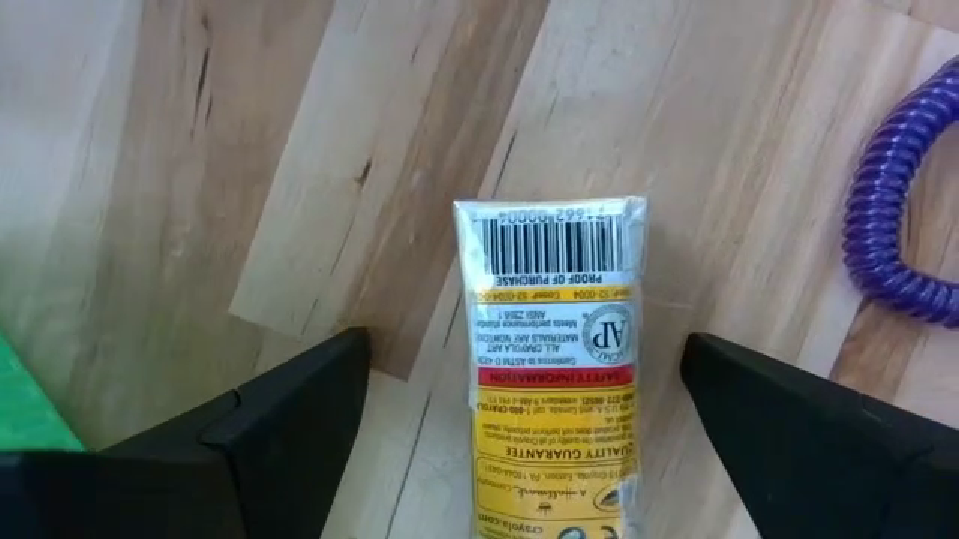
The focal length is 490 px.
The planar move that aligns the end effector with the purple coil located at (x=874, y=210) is 66 mm to the right and 35 mm up.
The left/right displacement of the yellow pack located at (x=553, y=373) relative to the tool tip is 2 mm to the right.
